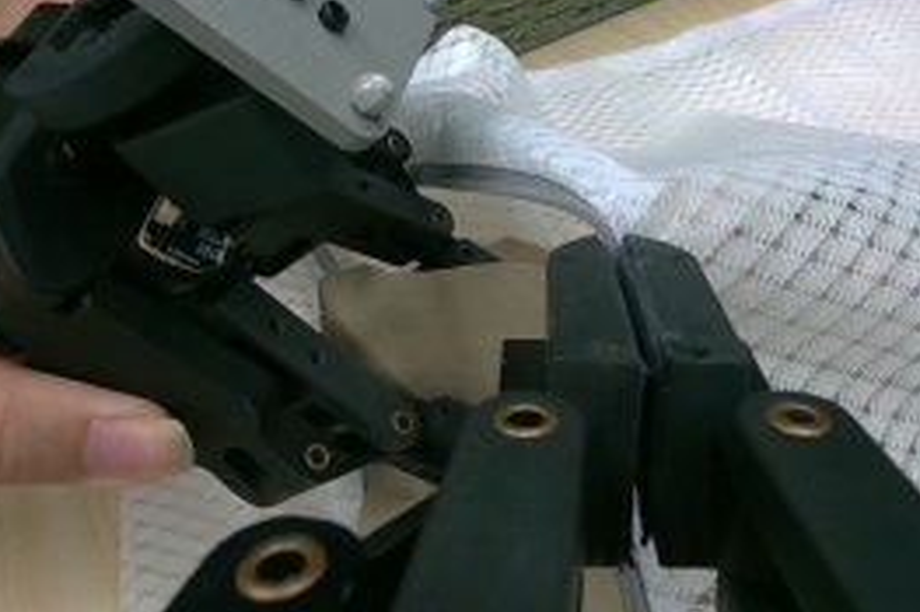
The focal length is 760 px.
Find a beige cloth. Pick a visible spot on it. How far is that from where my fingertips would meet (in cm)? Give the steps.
Where the fingertips would meet: pixel (608, 295), depth ~ 11.2 cm
Beige cloth: pixel (456, 312), depth ~ 18.1 cm
Ahead = object depth - fingertip depth = 18.1 - 11.2 = 6.9 cm
Right of the fingertips ~ -3.1 cm
Down from the fingertips ~ 0.8 cm
Distance = sqrt(ahead**2 + right**2 + down**2) = sqrt(6.9**2 + (-3.1)**2 + 0.8**2) = 7.6 cm
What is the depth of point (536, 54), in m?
0.36
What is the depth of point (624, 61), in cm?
35.7
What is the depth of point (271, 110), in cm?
11.4
